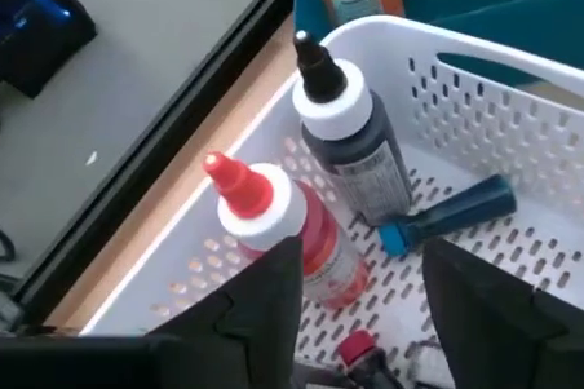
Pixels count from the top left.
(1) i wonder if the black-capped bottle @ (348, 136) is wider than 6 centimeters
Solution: nope
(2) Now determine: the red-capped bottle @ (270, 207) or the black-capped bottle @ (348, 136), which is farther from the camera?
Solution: black-capped bottle
